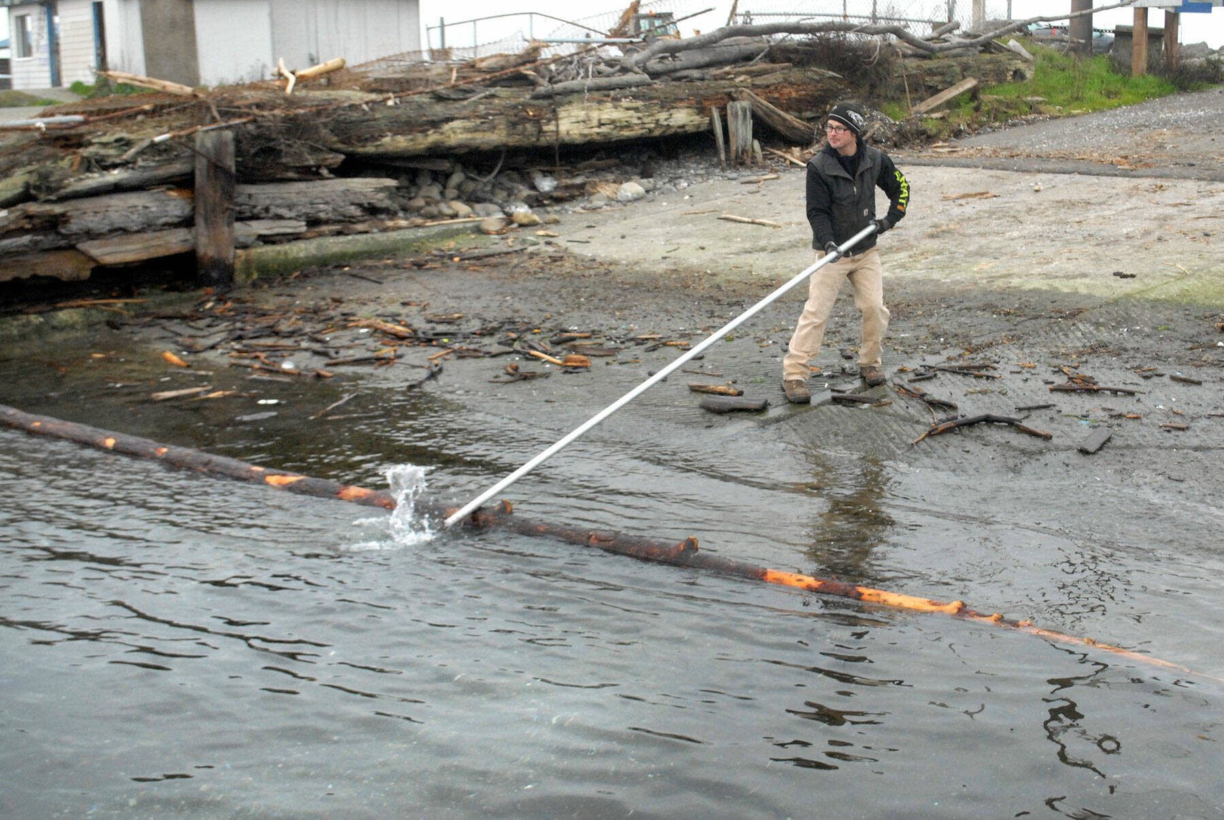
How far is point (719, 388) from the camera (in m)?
7.500
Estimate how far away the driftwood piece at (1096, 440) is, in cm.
612.9
